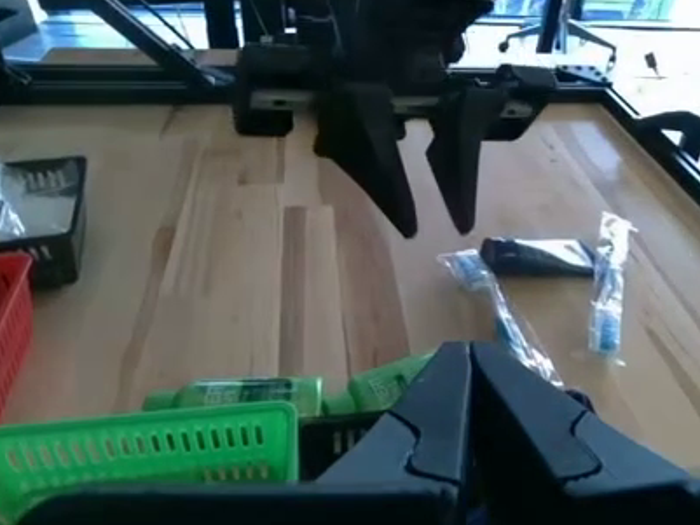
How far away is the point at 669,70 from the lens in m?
3.041

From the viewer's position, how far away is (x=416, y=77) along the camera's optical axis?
12.01 inches

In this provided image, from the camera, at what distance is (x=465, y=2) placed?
27.1 centimetres

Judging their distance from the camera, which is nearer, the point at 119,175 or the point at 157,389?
the point at 157,389

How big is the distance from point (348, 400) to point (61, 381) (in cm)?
18.0

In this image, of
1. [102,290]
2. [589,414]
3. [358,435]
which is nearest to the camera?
[589,414]

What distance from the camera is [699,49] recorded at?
3.239 meters

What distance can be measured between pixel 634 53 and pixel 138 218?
11.568 ft

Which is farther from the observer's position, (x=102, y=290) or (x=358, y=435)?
(x=102, y=290)

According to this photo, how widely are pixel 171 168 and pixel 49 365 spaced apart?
246mm

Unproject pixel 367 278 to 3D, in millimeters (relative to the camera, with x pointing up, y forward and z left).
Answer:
(-12, 439, -15)

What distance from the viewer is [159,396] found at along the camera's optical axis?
1.075ft

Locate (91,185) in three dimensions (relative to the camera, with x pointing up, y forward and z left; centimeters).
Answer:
(7.0, 54.3, 23.2)

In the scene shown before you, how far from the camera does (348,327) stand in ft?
1.310

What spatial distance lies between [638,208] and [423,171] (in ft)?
0.701

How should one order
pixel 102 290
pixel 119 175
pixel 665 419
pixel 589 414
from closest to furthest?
pixel 589 414 < pixel 665 419 < pixel 102 290 < pixel 119 175

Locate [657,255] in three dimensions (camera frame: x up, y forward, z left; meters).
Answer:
(0.006, 0.460, -0.267)

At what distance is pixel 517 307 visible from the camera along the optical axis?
41.2 centimetres

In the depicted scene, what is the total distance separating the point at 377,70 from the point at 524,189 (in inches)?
11.78

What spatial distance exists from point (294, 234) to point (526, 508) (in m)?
0.427

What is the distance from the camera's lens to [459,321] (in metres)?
0.402

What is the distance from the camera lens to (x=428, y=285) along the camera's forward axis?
1.422 feet

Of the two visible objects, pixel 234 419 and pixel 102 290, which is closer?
pixel 234 419
